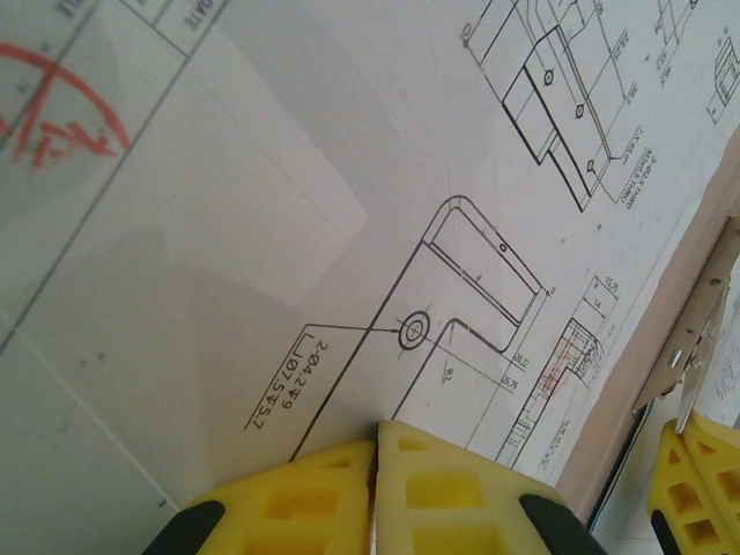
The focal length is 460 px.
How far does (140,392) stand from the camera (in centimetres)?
6.0

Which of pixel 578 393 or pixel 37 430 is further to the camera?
pixel 578 393

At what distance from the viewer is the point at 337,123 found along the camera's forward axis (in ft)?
0.216

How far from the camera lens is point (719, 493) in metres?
0.167

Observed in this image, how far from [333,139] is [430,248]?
0.029 m

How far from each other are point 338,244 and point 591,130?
74 mm

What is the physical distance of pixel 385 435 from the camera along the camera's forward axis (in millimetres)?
84

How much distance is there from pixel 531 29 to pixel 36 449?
102 millimetres

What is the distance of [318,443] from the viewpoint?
8.2 cm

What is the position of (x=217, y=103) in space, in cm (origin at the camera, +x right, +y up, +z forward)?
(-1.8, 2.1, 5.5)

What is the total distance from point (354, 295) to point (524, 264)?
0.049 m

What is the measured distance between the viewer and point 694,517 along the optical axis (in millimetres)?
171

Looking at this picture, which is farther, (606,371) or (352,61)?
(606,371)

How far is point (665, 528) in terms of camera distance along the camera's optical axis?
17.9 centimetres

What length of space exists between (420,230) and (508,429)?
0.234 ft

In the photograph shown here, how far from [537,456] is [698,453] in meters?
0.084

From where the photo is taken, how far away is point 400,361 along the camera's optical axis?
0.292 ft

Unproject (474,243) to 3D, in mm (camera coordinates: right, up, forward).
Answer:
(22, 7, 93)

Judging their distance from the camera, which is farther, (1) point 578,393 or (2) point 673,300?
(2) point 673,300

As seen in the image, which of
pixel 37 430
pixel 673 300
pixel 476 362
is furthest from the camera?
pixel 673 300

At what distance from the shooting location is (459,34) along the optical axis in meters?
0.075

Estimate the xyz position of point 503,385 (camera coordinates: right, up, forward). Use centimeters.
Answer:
(3.6, -2.7, 11.6)

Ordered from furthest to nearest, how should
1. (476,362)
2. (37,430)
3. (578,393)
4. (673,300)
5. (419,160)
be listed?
(673,300) → (578,393) → (476,362) → (419,160) → (37,430)
